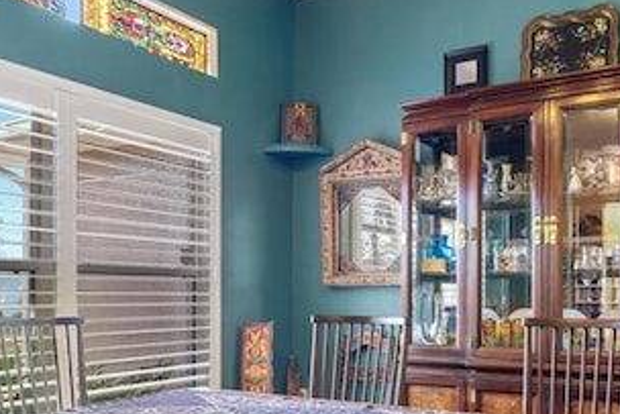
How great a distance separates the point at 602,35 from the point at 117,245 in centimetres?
274

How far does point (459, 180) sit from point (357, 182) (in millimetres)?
936

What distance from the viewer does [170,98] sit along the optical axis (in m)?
3.55

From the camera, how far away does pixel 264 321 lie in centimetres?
394

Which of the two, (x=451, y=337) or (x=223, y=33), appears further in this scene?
(x=223, y=33)

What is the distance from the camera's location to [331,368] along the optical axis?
261 cm

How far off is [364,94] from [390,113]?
9.6 inches

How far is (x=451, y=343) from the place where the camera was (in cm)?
313

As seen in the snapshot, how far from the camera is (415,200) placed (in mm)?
3391

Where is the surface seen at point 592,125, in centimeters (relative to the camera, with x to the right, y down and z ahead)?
(138, -39, 291)

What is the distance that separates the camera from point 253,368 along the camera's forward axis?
373cm

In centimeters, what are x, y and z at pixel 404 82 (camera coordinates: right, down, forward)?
(61, -76, 394)

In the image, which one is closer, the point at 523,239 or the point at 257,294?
the point at 523,239

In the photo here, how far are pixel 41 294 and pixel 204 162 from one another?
3.97 ft

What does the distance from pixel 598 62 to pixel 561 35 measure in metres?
0.28

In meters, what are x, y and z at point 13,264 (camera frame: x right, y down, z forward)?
(-1.25, 0.26, 2.78)

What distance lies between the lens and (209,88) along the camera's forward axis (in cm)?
378

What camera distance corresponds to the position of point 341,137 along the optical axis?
13.6 ft

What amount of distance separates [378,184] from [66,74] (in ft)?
5.96

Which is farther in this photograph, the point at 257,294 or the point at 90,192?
the point at 257,294

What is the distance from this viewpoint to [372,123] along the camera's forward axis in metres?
4.02
